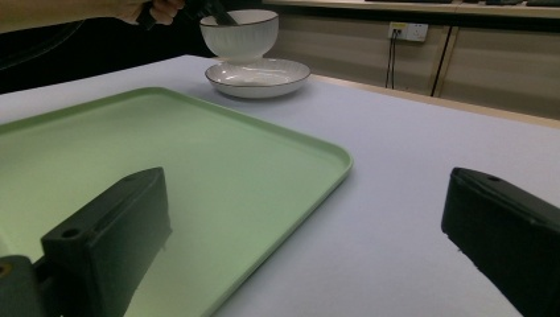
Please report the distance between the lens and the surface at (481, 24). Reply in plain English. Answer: Roughly 115.2 centimeters.
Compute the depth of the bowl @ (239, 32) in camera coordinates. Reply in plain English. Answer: 38.1 centimeters.
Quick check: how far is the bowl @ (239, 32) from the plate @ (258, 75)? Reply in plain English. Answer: Roughly 16.5 centimeters.
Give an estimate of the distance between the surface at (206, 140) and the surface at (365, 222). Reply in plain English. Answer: roughly 19.9 centimeters
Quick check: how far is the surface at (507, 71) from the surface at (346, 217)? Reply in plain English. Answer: 139.2 centimeters or so.
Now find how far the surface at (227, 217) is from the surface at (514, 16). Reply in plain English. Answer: The distance is about 141.6 centimeters.
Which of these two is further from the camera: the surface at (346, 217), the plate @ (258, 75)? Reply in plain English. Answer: The plate @ (258, 75).
